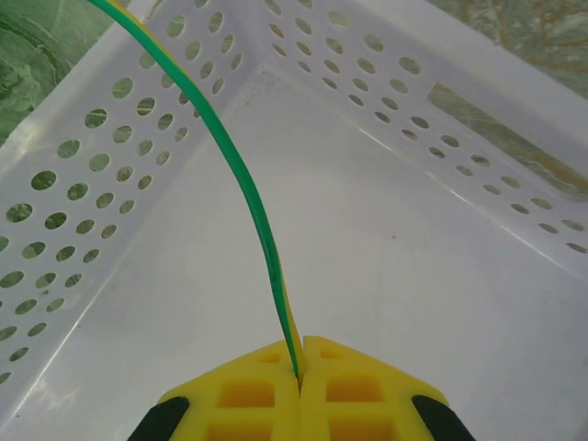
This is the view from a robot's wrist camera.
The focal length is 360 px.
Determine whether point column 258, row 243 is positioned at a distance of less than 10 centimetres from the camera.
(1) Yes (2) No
2
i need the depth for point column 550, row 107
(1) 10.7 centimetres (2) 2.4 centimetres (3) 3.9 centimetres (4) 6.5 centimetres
1
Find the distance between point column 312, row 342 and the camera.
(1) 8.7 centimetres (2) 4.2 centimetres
1
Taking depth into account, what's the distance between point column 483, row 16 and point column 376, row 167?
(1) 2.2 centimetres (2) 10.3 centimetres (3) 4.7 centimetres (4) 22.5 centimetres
2
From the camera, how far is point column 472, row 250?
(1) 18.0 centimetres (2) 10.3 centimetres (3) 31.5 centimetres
1
